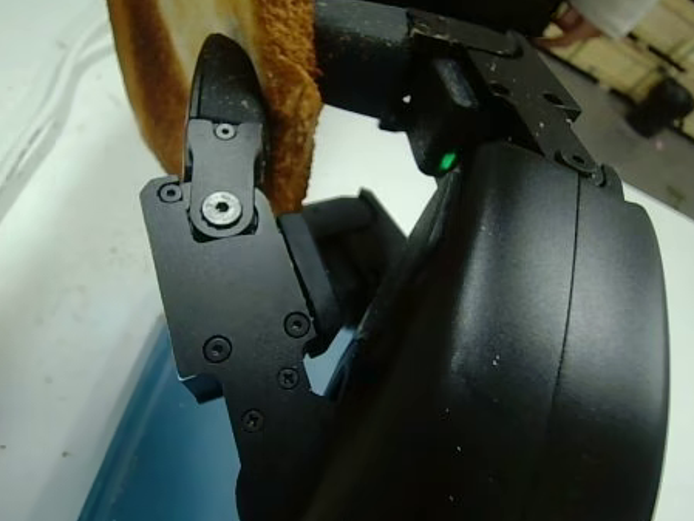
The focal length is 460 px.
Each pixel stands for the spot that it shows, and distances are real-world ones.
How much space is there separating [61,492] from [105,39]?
0.267 m

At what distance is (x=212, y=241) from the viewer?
2.91 inches

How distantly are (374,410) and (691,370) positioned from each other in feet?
1.429

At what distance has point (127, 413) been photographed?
19.0 centimetres

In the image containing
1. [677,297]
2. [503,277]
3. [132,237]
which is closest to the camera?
[503,277]

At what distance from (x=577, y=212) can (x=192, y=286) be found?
2.39 inches

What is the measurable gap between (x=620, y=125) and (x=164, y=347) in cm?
286.9

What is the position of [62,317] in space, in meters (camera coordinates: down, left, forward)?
(0.025, 0.124, 0.200)

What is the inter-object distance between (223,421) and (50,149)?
0.167 metres

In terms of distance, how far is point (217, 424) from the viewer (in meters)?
0.203

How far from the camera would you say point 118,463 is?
0.589 feet

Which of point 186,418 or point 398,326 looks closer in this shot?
point 398,326

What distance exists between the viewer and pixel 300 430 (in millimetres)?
67

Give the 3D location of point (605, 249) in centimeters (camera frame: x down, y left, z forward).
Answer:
(-0.2, -3.8, 7.0)

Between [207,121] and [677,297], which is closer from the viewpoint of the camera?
[207,121]

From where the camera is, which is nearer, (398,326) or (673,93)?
(398,326)

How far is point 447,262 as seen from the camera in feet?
0.212

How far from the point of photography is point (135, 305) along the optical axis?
0.713 ft

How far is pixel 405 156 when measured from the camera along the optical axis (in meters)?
0.388

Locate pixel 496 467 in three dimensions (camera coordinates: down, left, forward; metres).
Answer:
(0.023, -0.017, 0.053)

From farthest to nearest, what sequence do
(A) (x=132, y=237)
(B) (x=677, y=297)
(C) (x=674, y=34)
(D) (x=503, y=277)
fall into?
1. (C) (x=674, y=34)
2. (B) (x=677, y=297)
3. (A) (x=132, y=237)
4. (D) (x=503, y=277)

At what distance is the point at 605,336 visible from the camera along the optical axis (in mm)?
62
